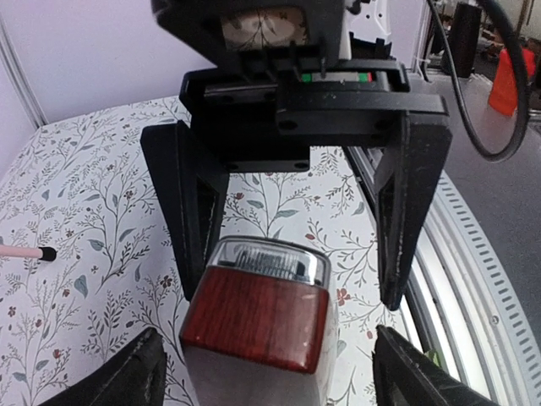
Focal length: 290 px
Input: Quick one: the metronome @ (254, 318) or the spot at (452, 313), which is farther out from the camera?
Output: the spot at (452, 313)
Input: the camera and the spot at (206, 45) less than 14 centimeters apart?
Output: yes
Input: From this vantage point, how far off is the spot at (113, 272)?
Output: approx. 30.0 centimeters
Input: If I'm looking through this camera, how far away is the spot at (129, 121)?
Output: approx. 53.0 centimeters
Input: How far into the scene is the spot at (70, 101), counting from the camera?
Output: approx. 59.5 centimeters
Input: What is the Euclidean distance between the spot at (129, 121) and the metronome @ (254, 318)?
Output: approx. 57.1 centimeters
